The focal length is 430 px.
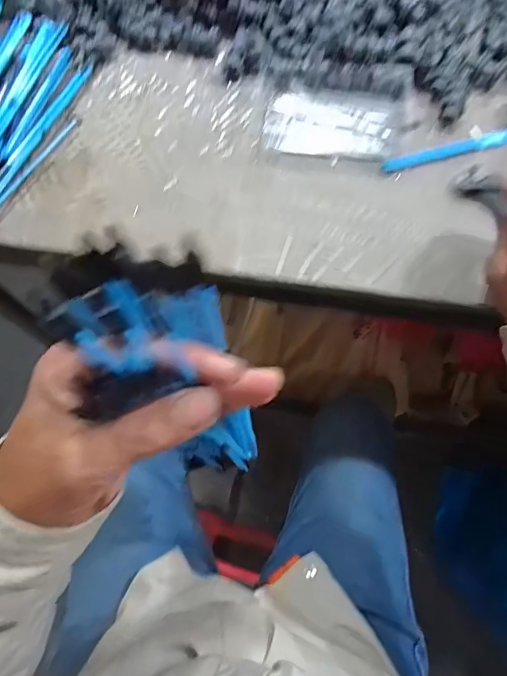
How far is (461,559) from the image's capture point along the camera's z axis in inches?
35.53

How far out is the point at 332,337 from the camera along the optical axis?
0.949 m

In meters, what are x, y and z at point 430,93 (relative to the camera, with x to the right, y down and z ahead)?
(0.180, -0.248, 0.439)

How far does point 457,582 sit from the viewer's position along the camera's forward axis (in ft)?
2.944

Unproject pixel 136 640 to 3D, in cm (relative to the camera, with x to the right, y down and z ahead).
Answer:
(-9.7, 25.1, 35.8)

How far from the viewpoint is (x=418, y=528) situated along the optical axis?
0.992 meters

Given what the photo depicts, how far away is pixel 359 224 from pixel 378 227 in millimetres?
17

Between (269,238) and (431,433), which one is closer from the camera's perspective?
(269,238)

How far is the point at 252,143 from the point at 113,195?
0.146m

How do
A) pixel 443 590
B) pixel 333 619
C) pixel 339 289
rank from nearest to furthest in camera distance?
pixel 339 289 < pixel 333 619 < pixel 443 590

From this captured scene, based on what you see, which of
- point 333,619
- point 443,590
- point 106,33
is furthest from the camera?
point 443,590

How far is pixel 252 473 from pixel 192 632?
2.164 feet

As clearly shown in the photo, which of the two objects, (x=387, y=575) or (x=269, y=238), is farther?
(x=387, y=575)

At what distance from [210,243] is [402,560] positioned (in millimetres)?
403

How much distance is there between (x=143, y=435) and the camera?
0.161 metres

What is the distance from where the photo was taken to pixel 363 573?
1.455 feet

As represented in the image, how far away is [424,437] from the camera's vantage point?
1.011 meters

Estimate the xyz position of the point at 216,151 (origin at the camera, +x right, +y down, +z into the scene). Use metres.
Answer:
(-0.037, -0.184, 0.425)

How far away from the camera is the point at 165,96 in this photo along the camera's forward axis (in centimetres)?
45.2

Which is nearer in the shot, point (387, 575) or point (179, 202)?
point (179, 202)

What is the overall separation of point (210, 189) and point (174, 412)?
0.294 metres

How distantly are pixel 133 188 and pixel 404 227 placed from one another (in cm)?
25.3

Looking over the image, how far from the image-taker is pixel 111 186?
0.411m
